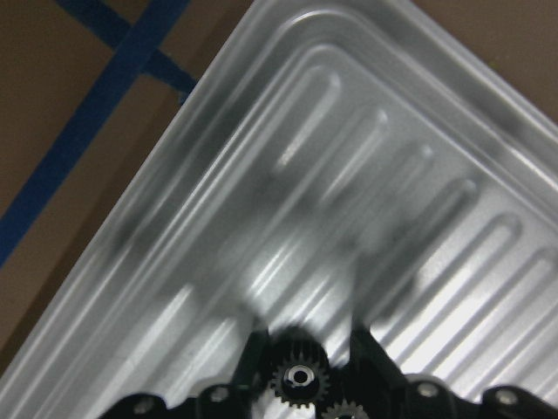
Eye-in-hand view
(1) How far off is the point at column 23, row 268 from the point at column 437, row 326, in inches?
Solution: 6.0 in
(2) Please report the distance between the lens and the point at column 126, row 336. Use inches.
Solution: 6.0 in
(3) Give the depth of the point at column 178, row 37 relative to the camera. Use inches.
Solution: 5.1 in
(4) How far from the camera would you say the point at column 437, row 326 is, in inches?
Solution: 5.9 in
